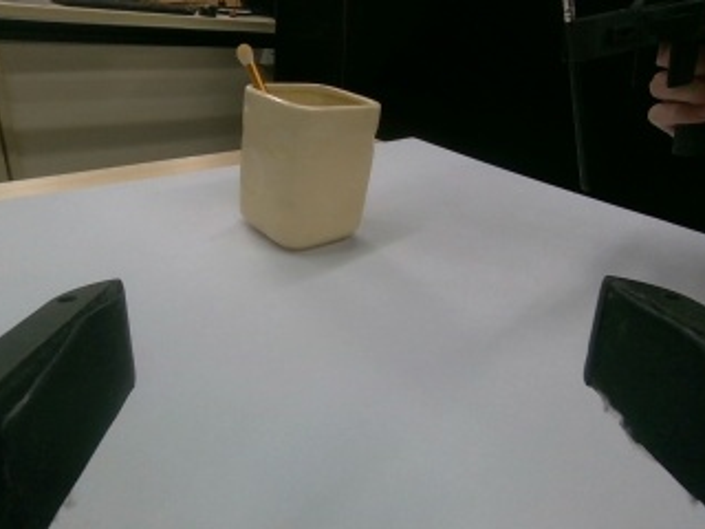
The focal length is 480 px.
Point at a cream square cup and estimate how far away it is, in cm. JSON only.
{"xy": [309, 122], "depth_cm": 31.5}
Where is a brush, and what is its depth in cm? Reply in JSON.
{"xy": [243, 51], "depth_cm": 34.6}
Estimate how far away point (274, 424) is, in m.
0.222
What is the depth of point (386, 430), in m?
0.226
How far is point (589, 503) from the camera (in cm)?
20.3
